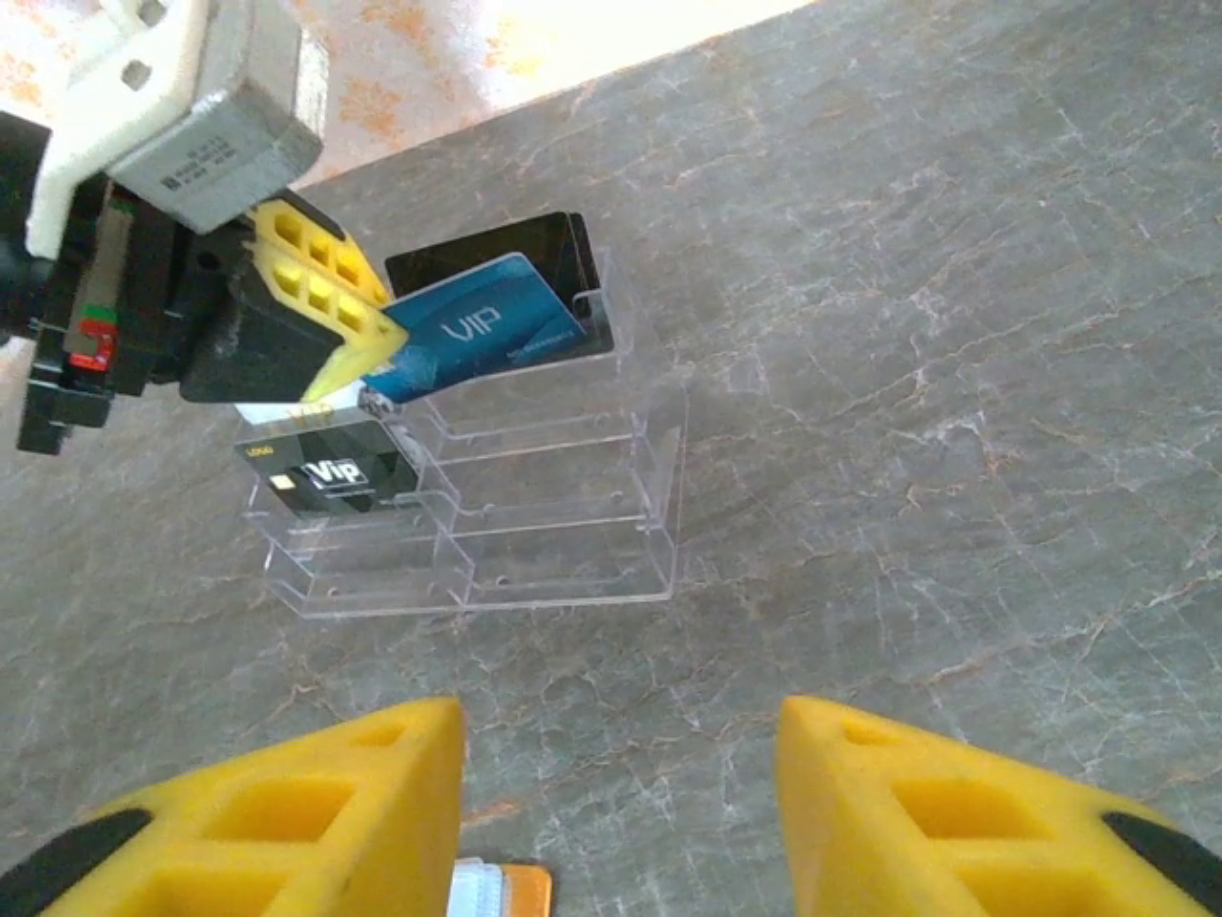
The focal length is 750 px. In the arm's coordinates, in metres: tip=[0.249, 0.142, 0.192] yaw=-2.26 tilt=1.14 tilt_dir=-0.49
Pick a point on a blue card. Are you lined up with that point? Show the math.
Blue card: at (468, 325)
Where the gripper would land if lowered vertically: (856, 893)
Offset right in the picture ≈ -0.085 m
Offset up in the picture ≈ 0.169 m
Picture right, in the arm's axes = (cos(yaw), sin(yaw)) = (cos(-2.26), sin(-2.26)) = (-0.636, -0.772)
Picture up, in the arm's axes = (-sin(yaw), cos(yaw)) = (0.772, -0.636)
Move = offset right × picture right + offset up × picture up = -0.085 × (-0.636, -0.772) + 0.169 × (0.772, -0.636) = (0.185, -0.042) m
Target = tip + move = (0.249, 0.142) + (0.185, -0.042) = (0.434, 0.100) m
Length of the move = √(0.185² + (-0.042)²) = 0.190 m
Lined up (within 0.02 m)? 0.190 ≥ 0.02, so no
